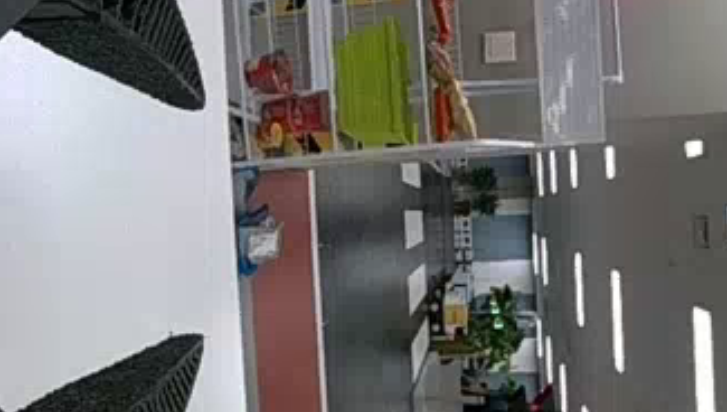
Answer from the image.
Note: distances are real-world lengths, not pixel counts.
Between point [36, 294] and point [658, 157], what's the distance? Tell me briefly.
Roughly 5.00 m.
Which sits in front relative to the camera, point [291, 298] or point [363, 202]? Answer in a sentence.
That's point [291, 298].
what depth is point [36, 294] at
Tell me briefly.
Close to 0.29 m.
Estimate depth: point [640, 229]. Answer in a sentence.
It's roughly 4.92 m from the lens.
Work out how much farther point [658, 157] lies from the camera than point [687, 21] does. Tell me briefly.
Close to 2.51 m.
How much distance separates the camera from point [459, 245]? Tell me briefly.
10.54 m from the camera.
